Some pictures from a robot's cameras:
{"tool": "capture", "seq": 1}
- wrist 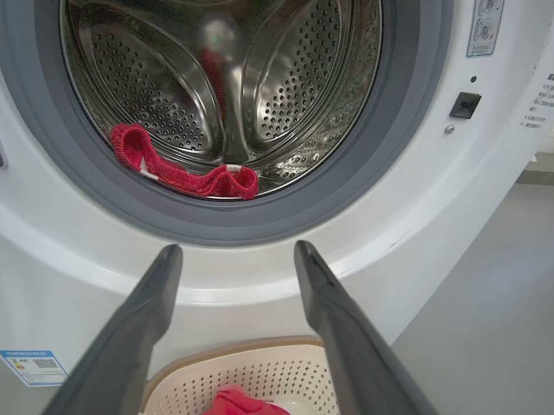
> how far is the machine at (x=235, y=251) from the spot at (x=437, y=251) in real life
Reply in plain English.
Straight-line distance, the spot at (x=437, y=251) to the machine at (x=235, y=251): 9.1 inches.
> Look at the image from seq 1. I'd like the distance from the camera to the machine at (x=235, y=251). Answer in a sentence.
The machine at (x=235, y=251) is at a depth of 11.8 inches.
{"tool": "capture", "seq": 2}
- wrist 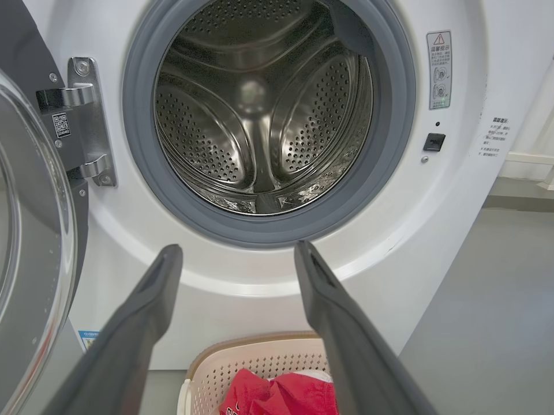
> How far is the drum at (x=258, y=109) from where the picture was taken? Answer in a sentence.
Relative to the camera, the drum at (x=258, y=109) sits at a depth of 23.3 inches.
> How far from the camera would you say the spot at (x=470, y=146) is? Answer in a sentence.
The estimated depth of the spot at (x=470, y=146) from the camera is 13.3 inches.
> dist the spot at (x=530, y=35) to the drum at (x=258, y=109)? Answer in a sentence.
The spot at (x=530, y=35) and the drum at (x=258, y=109) are 16.7 inches apart.
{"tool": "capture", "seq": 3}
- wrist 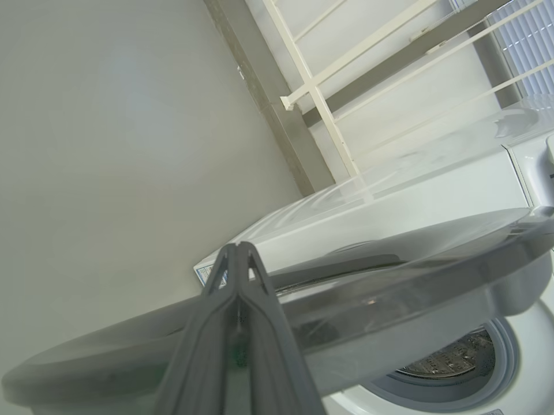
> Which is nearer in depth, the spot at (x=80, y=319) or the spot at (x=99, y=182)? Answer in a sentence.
Comparing the spot at (x=80, y=319) and the spot at (x=99, y=182), the smaller distance from the camera belongs to the spot at (x=80, y=319).
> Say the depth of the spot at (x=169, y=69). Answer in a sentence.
The spot at (x=169, y=69) appears at a camera distance of 34.3 inches.
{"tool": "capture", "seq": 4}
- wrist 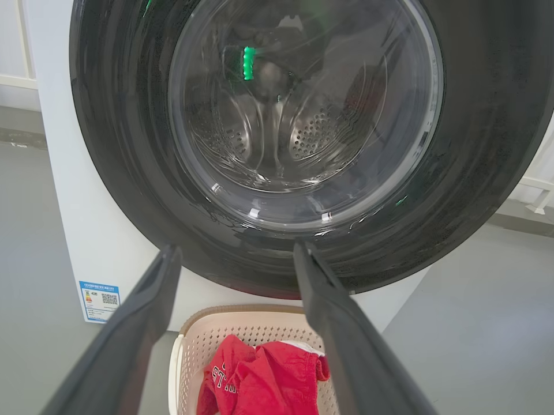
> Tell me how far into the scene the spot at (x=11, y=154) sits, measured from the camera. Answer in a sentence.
From the lens, the spot at (x=11, y=154) is about 30.1 inches away.
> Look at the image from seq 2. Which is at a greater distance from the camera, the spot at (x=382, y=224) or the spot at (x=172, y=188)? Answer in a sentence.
Depth comparison of the spot at (x=382, y=224) and the spot at (x=172, y=188): the farther is the spot at (x=382, y=224).
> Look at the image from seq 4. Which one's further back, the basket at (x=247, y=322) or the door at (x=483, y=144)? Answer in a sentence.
From the camera's viewpoint, the farther of the basket at (x=247, y=322) and the door at (x=483, y=144) is the basket.
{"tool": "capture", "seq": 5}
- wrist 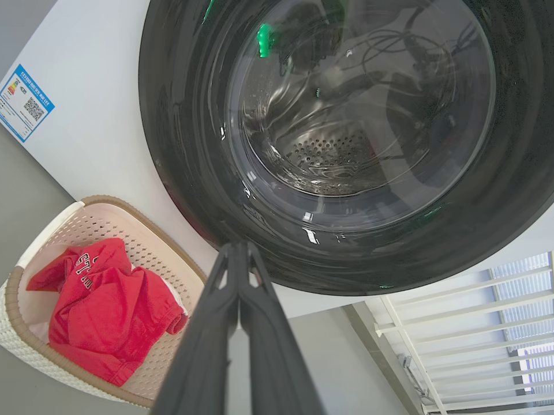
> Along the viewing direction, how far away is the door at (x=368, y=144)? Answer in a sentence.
The camera is separated from the door at (x=368, y=144) by 14.4 inches.
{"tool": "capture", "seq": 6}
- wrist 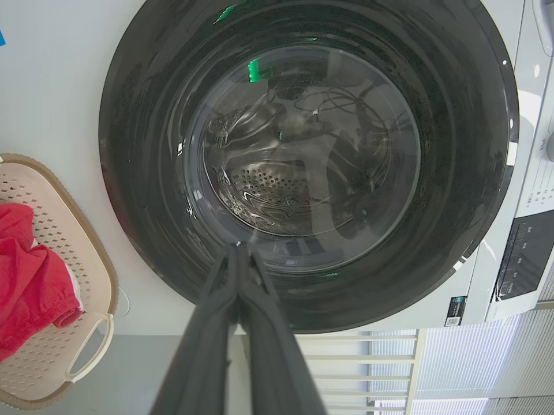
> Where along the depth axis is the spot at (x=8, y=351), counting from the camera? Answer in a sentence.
As far as I can tell, the spot at (x=8, y=351) is 10.8 inches from the camera.
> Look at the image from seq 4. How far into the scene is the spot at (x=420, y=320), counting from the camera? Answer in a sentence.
The spot at (x=420, y=320) is at a depth of 28.4 inches.
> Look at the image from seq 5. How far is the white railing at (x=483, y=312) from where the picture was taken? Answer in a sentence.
From where the picture was taken, the white railing at (x=483, y=312) is about 46.6 inches away.
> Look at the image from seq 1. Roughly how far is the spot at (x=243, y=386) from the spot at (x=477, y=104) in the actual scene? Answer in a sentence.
As the crow flies, the spot at (x=243, y=386) to the spot at (x=477, y=104) is 17.2 inches.
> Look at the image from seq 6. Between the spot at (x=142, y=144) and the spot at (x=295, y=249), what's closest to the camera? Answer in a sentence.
For the spot at (x=142, y=144) versus the spot at (x=295, y=249), closer to the camera is the spot at (x=142, y=144).
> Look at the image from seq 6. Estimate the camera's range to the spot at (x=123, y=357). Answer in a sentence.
From where the picture was taken, the spot at (x=123, y=357) is about 24.1 inches away.
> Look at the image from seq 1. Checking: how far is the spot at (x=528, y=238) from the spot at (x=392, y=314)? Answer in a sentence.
Going straight from the spot at (x=528, y=238) to the spot at (x=392, y=314) covers 31.1 inches.
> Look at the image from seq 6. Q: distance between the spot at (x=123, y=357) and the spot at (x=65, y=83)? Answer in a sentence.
The spot at (x=123, y=357) and the spot at (x=65, y=83) are 23.3 inches apart.
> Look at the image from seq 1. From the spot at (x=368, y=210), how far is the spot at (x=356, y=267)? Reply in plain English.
Straight-line distance, the spot at (x=368, y=210) to the spot at (x=356, y=267): 2.8 inches.
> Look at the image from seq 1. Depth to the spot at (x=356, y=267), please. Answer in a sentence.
Measured from the camera, the spot at (x=356, y=267) is 13.0 inches away.
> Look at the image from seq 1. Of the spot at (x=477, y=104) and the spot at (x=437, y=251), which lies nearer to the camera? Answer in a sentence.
Between the spot at (x=477, y=104) and the spot at (x=437, y=251), the one closer to the camera is the spot at (x=477, y=104).
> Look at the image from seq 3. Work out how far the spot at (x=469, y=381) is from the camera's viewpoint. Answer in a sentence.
The z-distance from the camera to the spot at (x=469, y=381) is 21.0 inches.
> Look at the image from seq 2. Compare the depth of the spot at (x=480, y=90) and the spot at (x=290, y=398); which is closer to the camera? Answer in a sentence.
Looking at the spot at (x=480, y=90) and the spot at (x=290, y=398), the camera sits closer to the spot at (x=480, y=90).
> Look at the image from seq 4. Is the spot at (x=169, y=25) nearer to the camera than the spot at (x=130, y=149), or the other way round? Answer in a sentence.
Weighing the spot at (x=130, y=149) against the spot at (x=169, y=25) for camera distance, the nearer is the spot at (x=169, y=25).
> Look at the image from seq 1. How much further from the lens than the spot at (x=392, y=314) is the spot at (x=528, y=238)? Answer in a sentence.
Relative to the camera, the spot at (x=528, y=238) is deeper than the spot at (x=392, y=314) by 19.8 inches.
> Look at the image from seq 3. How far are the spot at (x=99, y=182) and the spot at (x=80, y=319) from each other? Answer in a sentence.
The distance separating the spot at (x=99, y=182) and the spot at (x=80, y=319) is roughly 11.5 inches.
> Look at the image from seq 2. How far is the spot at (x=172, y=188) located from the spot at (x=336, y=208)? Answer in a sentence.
A string stretched from the spot at (x=172, y=188) to the spot at (x=336, y=208) would measure 8.2 inches.
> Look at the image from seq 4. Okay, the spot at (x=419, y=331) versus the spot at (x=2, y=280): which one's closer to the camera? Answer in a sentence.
When the spot at (x=419, y=331) and the spot at (x=2, y=280) are compared by distance to the camera, the closer is the spot at (x=2, y=280).
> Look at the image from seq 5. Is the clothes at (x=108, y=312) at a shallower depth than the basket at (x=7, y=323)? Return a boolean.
False
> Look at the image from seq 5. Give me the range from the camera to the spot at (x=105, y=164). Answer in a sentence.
Measured from the camera, the spot at (x=105, y=164) is 15.0 inches away.
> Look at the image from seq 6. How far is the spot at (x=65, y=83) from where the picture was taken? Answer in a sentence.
The camera's distance to the spot at (x=65, y=83) comes out to 11.7 inches.
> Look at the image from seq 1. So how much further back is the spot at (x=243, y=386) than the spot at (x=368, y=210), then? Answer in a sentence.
Compared with the spot at (x=368, y=210), the spot at (x=243, y=386) is farther from the lens by 4.0 inches.
